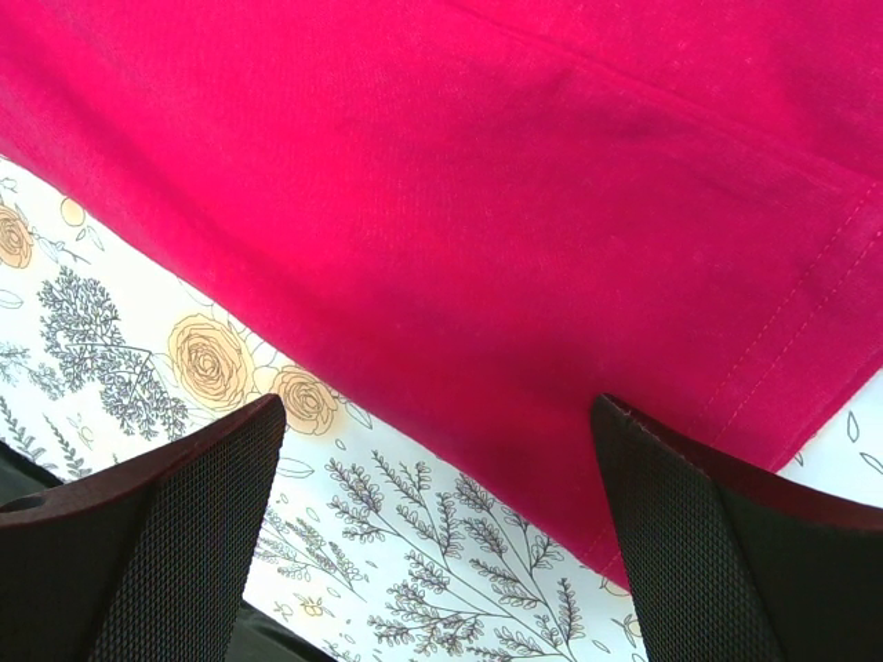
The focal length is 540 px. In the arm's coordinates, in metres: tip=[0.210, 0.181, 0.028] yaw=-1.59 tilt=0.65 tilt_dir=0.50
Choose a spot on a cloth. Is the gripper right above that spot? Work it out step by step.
Cloth: at (494, 213)
Spot straight below the gripper: (456, 385)
Offset right in the image ≈ 0.010 m
Offset up in the image ≈ 0.051 m
Image right, in the arm's axes = (cos(yaw), sin(yaw)) = (cos(-1.59), sin(-1.59)) = (-0.019, -1.000)
Image up, in the arm's axes = (-sin(yaw), cos(yaw)) = (1.000, -0.019)
Move = offset right × image right + offset up × image up = 0.010 × (-0.019, -1.000) + 0.051 × (1.000, -0.019) = (0.051, -0.011) m
Target = tip + move = (0.210, 0.181) + (0.051, -0.011) = (0.261, 0.170) m
Length of the move = √(0.051² + (-0.011)²) = 0.052 m
Lined up (within 0.02 m)? 0.052 ≥ 0.02, so no
